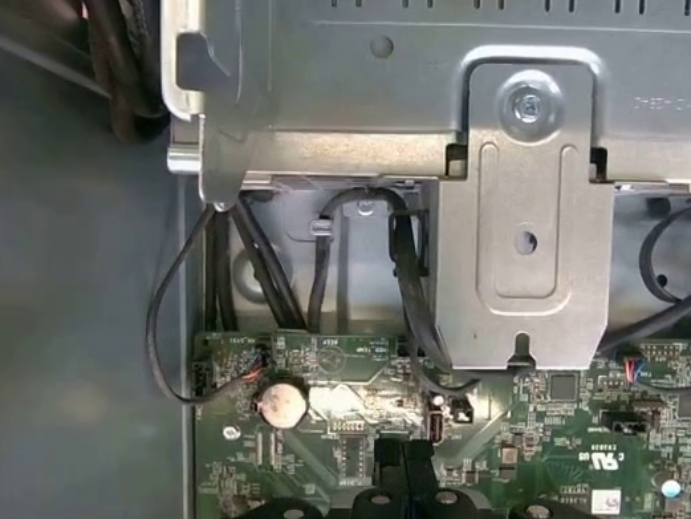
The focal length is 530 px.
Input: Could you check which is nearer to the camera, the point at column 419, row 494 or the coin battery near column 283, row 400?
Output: the point at column 419, row 494
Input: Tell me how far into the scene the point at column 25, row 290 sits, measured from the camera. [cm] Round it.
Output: 13 cm
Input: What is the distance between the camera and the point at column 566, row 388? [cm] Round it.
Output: 23 cm
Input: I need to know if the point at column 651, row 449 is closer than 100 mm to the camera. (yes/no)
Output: no
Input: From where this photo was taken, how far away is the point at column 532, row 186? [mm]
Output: 141 mm
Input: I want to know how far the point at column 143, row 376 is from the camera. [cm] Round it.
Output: 19 cm
